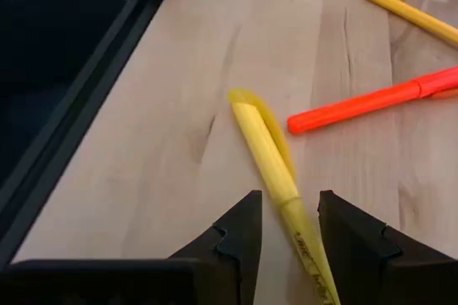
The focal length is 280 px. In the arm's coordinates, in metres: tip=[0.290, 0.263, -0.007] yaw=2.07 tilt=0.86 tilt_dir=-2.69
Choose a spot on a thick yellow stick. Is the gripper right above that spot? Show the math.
Thick yellow stick: at (263, 148)
Spot straight below the gripper: (294, 203)
Gap right in the image: about -0.013 m
Gap up in the image: about 0.024 m
Image right, in the arm's axes = (cos(yaw), sin(yaw)) = (cos(2.07), sin(2.07)) = (-0.479, 0.878)
Image up, in the arm's axes = (-sin(yaw), cos(yaw)) = (-0.878, -0.479)
Move = gap right * image right + gap up * image up = -0.013 * (-0.479, 0.878) + 0.024 * (-0.878, -0.479) = (-0.015, -0.023) m
New position = tip + move = (0.290, 0.263) + (-0.015, -0.023) = (0.275, 0.240) m
Distance to move = sqrt((-0.015)^2 + (-0.023)^2) = 0.027 m
Lined up (within 0.02 m)? 0.027 >= 0.02, so no
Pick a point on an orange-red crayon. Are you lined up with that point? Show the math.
Orange-red crayon: at (388, 91)
Spot straight below the gripper: (294, 203)
Gap right in the image: about 0.054 m
Gap up in the image: about 0.063 m
Image right, in the arm's axes = (cos(yaw), sin(yaw)) = (cos(2.07), sin(2.07)) = (-0.479, 0.878)
Image up, in the arm's axes = (-sin(yaw), cos(yaw)) = (-0.878, -0.479)
Move = gap right * image right + gap up * image up = 0.054 * (-0.479, 0.878) + 0.063 * (-0.878, -0.479) = (-0.081, 0.017) m
New position = tip + move = (0.290, 0.263) + (-0.081, 0.017) = (0.209, 0.280) m
Distance to move = sqrt((-0.081)^2 + 0.017^2) = 0.083 m
Lined up (within 0.02 m)? 0.083 >= 0.02, so no
